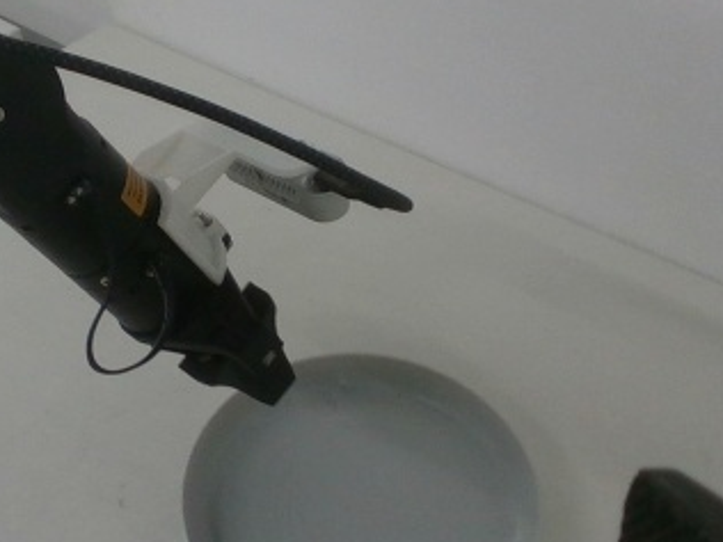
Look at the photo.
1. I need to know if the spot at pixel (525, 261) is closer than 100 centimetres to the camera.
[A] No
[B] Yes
B
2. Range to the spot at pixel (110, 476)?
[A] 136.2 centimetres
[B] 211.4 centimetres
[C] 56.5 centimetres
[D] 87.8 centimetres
C
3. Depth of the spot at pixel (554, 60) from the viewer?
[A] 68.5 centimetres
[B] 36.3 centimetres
A
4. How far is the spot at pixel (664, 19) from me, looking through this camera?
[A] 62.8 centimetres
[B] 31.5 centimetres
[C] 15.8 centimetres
A
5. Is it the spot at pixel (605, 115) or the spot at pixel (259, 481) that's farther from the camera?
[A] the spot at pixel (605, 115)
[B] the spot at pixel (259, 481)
A
